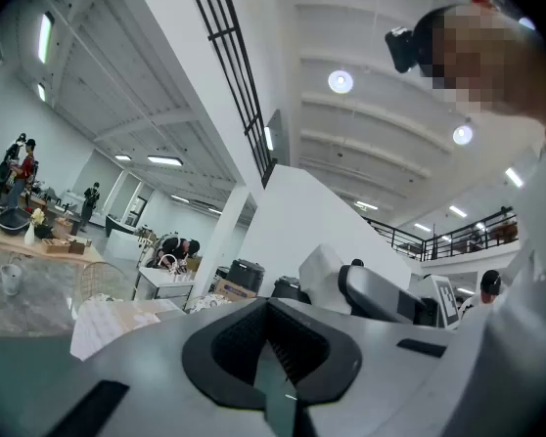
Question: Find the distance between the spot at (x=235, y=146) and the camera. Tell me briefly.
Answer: From the viewpoint of this photo, the spot at (x=235, y=146) is 186.3cm away.

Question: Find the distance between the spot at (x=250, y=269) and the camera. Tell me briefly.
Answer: From the viewpoint of this photo, the spot at (x=250, y=269) is 222.5cm away.

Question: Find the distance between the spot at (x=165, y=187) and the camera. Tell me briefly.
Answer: From the viewpoint of this photo, the spot at (x=165, y=187) is 535.6cm away.

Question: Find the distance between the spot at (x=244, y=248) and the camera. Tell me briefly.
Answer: From the viewpoint of this photo, the spot at (x=244, y=248) is 308.4cm away.

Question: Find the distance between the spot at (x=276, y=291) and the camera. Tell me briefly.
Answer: From the viewpoint of this photo, the spot at (x=276, y=291) is 211.8cm away.

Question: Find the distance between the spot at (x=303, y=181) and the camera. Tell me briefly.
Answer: From the viewpoint of this photo, the spot at (x=303, y=181) is 351.3cm away.

